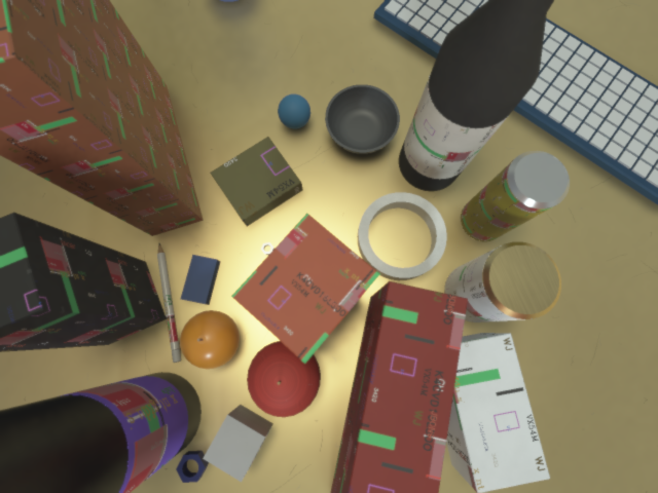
Report the depth value at point x=241, y=194.
44.4 centimetres
How far back from the lens is the block @ x=200, y=279?
43.6 centimetres
How far away from the viewer does the box @ x=257, y=181 sit?
44.7 centimetres
please estimate depth for the nut @ x=186, y=472
40.1 centimetres
distance from camera to point x=103, y=14?
33.9 centimetres
From where this photo was taken, how far away is point x=407, y=475?
27.2 centimetres
Please tell me the depth of point x=361, y=251 as seen from the camera.
43.9 centimetres
Tell me how far it is between the nut @ x=186, y=472 and the block @ x=200, y=279.
19.8 centimetres
